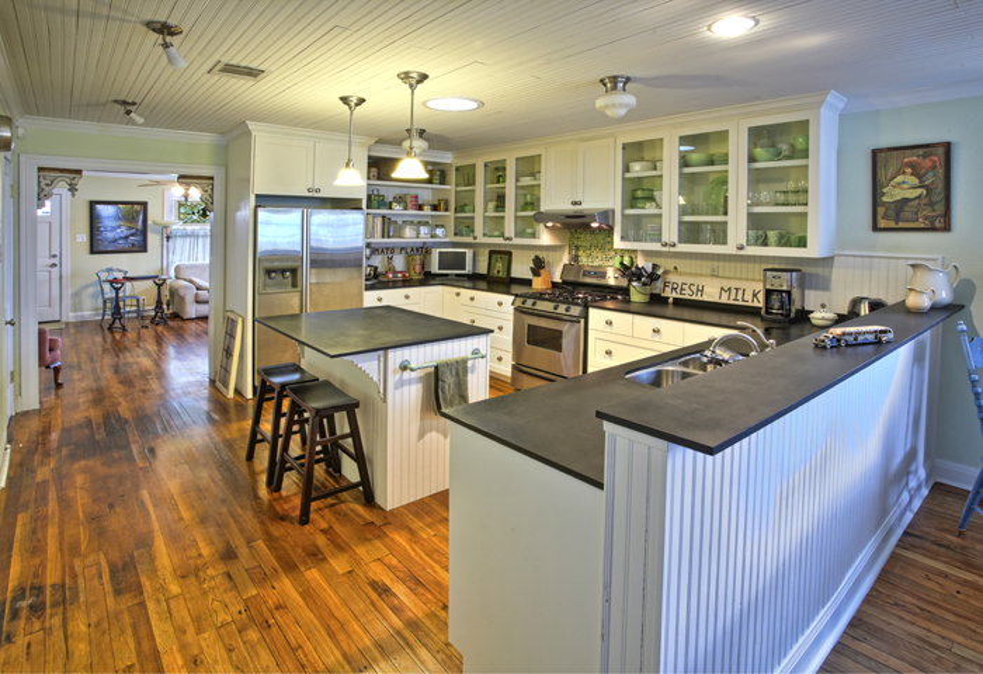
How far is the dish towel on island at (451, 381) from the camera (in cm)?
306.2
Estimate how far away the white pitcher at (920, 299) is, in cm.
293.9
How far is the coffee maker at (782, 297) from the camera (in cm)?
378.3
